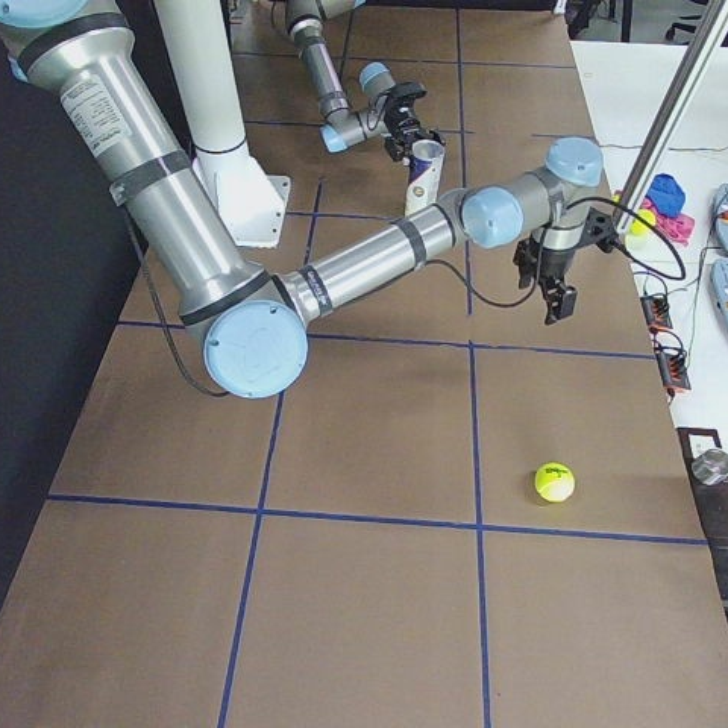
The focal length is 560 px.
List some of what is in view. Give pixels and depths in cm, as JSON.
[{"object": "yellow tennis ball", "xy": [554, 481], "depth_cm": 99.8}, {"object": "orange black connector box", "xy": [655, 307], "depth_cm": 137.9}, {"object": "aluminium frame post", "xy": [715, 29], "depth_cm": 102.3}, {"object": "small metal cup", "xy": [709, 466], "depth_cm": 108.0}, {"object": "blue cloth", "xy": [665, 191], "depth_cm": 166.6}]
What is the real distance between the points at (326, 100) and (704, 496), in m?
1.29
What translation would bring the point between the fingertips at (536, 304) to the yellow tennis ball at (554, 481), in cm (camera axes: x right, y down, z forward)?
2.8, 31.7, -1.3
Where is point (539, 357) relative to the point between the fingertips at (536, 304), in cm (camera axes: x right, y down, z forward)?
7.0, 9.6, 20.8
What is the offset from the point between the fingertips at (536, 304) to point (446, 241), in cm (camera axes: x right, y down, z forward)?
-18.5, -7.9, -16.2
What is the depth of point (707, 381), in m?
1.30
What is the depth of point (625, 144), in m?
1.83
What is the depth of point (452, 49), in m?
1.98
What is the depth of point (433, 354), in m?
1.22
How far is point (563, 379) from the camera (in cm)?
118.6
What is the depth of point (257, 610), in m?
0.93
